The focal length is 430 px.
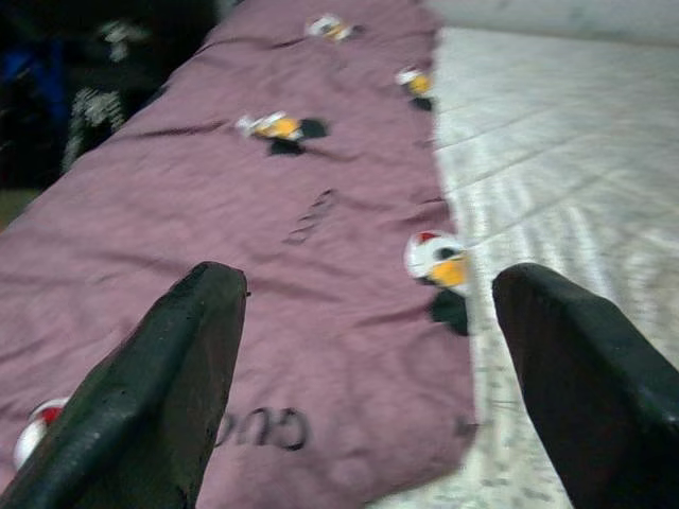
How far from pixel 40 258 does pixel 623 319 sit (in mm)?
497

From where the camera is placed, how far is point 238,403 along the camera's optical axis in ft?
0.894

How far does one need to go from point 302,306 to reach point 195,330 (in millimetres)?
327

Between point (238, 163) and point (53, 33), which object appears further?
point (53, 33)

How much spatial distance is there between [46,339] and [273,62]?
25.70 inches

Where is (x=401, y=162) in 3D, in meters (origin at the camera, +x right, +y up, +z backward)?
(0.082, 0.115, -0.576)

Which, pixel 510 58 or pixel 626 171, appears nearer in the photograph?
pixel 626 171

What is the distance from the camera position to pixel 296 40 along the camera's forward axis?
2.980 feet

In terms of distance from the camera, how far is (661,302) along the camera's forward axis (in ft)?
1.455

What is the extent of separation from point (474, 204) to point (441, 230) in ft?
0.326

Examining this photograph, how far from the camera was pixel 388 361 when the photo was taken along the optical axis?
1.144 feet

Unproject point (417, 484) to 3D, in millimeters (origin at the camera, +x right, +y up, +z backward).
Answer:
(54, -163, -298)

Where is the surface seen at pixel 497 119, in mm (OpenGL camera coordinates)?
(274, 226, -752)

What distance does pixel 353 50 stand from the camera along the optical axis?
877 millimetres

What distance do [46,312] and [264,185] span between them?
266mm

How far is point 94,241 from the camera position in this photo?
0.448 meters

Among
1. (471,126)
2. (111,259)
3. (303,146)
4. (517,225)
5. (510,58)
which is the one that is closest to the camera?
(111,259)

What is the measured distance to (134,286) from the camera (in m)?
0.402

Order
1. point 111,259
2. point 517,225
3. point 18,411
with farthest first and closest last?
point 517,225 → point 111,259 → point 18,411

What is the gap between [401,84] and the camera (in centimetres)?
76.1

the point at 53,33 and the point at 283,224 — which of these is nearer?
the point at 283,224

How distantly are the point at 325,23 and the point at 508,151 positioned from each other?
54.2 cm

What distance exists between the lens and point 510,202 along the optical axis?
566mm
